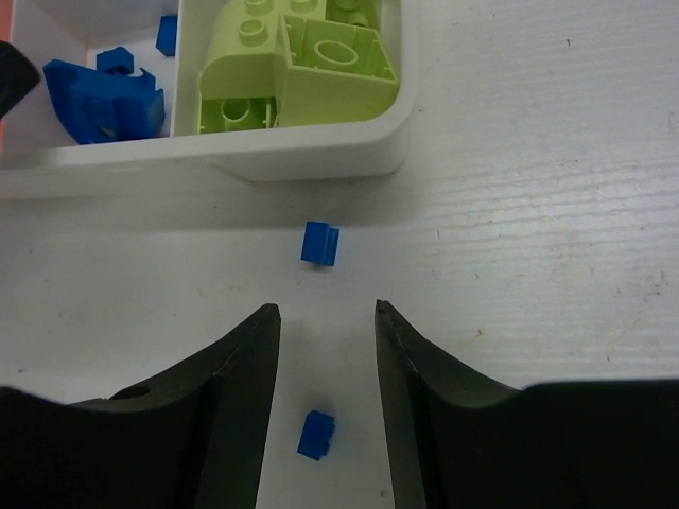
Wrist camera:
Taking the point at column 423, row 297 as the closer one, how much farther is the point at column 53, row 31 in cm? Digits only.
3.1
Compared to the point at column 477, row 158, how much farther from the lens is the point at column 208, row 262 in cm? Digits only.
2.8
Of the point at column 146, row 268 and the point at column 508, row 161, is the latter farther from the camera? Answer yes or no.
no
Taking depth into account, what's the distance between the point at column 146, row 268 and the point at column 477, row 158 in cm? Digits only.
15.9
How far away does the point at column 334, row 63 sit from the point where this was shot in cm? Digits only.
11.8
